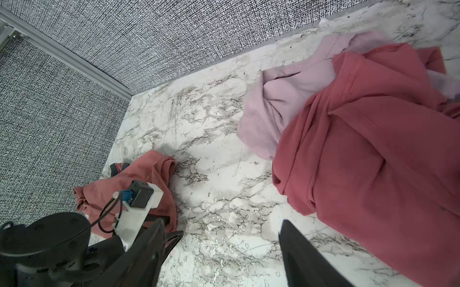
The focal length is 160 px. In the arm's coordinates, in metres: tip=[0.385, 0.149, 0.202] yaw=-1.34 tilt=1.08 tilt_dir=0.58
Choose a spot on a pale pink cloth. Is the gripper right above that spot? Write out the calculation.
Pale pink cloth: pixel (281, 106)
Spot straight below the gripper: (291, 232)
Error right in the picture ≈ 0.030 m (measured in the arm's xy plane; from this camera angle, the point appears left of the landing spot)
Error up in the picture ≈ 0.161 m
Picture right, in the arm's axes = (cos(yaw), sin(yaw)) = (cos(-1.34), sin(-1.34)) = (0.229, -0.973)
Picture up, in the arm's axes = (-sin(yaw), cos(yaw)) = (0.973, 0.229)
Move = error right × picture right + error up × picture up = 0.030 × (0.229, -0.973) + 0.161 × (0.973, 0.229) = (0.164, 0.008) m
Target = tip + move = (0.385, 0.149) + (0.164, 0.008) = (0.549, 0.157) m
Distance to move = √(0.164² + 0.008²) = 0.164 m
Lined up (within 0.02 m)? 0.164 ≥ 0.02, so no
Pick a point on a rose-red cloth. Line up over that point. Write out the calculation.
Rose-red cloth: pixel (360, 161)
Spot straight below the gripper: (291, 232)
Error right in the picture ≈ 0.096 m
Error up in the picture ≈ 0.061 m
Picture right, in the arm's axes = (cos(yaw), sin(yaw)) = (cos(-1.34), sin(-1.34)) = (0.229, -0.973)
Picture up, in the arm's axes = (-sin(yaw), cos(yaw)) = (0.973, 0.229)
Move = error right × picture right + error up × picture up = 0.096 × (0.229, -0.973) + 0.061 × (0.973, 0.229) = (0.081, -0.079) m
Target = tip + move = (0.385, 0.149) + (0.081, -0.079) = (0.466, 0.070) m
Distance to move = √(0.081² + (-0.079)²) = 0.113 m
Lined up before the move (within 0.02 m)? 0.113 ≥ 0.02, so no
